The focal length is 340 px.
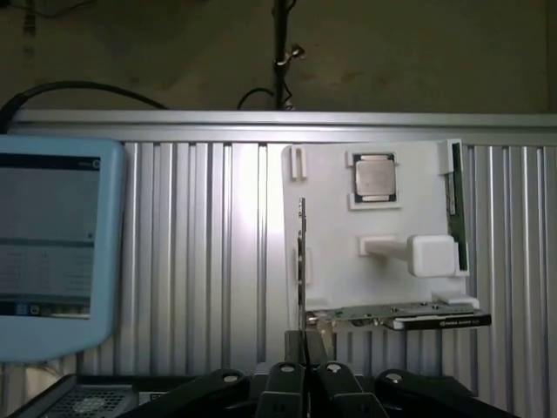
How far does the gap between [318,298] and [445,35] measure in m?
1.355

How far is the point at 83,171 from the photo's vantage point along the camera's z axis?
1.144 feet

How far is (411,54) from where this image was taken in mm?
1297

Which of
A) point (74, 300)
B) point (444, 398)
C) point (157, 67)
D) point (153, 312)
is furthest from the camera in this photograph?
point (157, 67)

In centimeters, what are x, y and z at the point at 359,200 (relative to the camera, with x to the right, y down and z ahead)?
(8.8, -1.3, 36.9)

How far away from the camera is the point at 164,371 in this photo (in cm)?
37.3

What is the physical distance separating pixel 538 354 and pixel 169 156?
18.55 inches

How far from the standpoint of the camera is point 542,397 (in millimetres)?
378

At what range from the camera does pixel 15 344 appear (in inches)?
13.21

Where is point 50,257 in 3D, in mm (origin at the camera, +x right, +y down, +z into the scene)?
(-231, 45, 345)

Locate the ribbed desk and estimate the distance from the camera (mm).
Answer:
(199,244), 382 mm

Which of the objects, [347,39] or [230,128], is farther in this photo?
[347,39]

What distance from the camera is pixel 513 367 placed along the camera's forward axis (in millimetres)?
380

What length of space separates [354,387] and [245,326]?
297mm

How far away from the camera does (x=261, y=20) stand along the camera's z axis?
128.7 centimetres

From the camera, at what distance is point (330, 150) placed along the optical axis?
383mm

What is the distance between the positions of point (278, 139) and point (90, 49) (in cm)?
124.3
